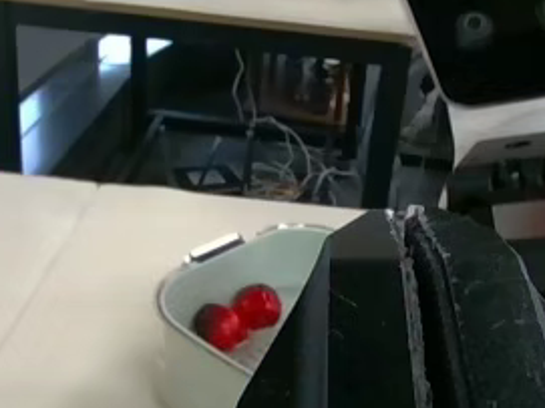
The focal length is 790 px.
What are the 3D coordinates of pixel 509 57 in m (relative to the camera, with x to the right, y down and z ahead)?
(0.050, -0.031, 0.166)

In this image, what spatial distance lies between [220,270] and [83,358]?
3.87 inches

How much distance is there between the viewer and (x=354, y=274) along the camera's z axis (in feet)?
0.26

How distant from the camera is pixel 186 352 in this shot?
0.42 meters

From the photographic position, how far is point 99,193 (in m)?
0.71

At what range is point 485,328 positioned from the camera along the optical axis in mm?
68

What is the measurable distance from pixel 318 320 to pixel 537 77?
114 millimetres

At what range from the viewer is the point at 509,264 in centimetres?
7.6

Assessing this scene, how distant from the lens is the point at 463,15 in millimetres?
162

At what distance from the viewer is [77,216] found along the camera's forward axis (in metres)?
0.67

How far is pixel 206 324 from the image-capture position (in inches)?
18.40

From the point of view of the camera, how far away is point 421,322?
0.237 feet

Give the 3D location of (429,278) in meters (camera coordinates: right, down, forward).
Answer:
(0.015, 0.007, 0.077)

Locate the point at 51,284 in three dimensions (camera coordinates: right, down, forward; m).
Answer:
(-0.152, 0.056, 0.575)
